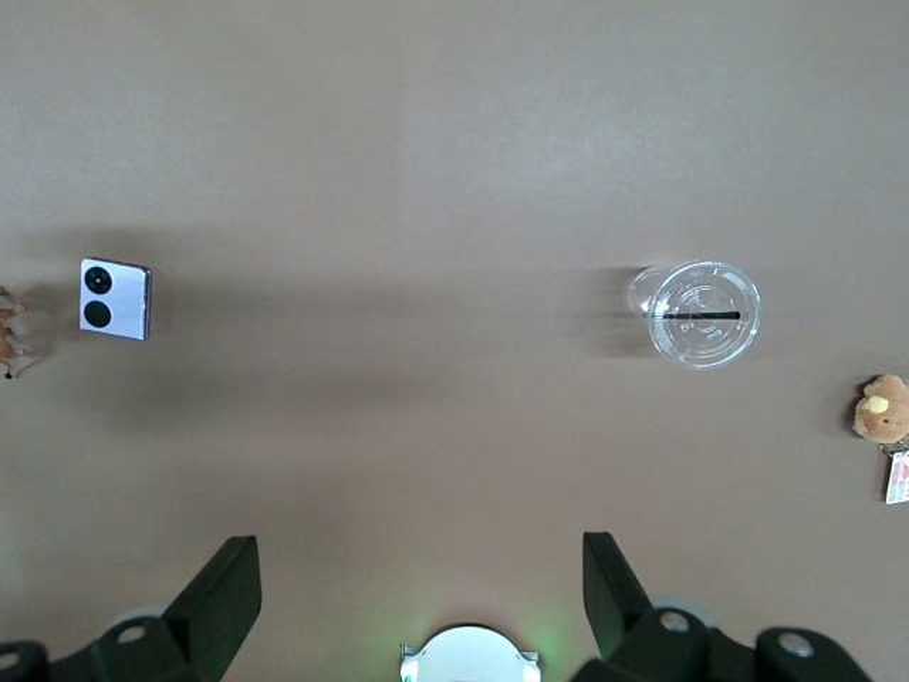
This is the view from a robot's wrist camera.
Input: From where this photo was taken, how far away is the lion in inches? Answer in a sentence.
Output: The z-distance from the camera to the lion is 25.1in.
Input: What distance is there between the phone at (115, 299) and the lion at (3, 338) in inches? Answer in a sentence.
Output: From the phone to the lion it is 5.9in.
Input: Tell me if the phone is wider than 2in.
Output: Yes.
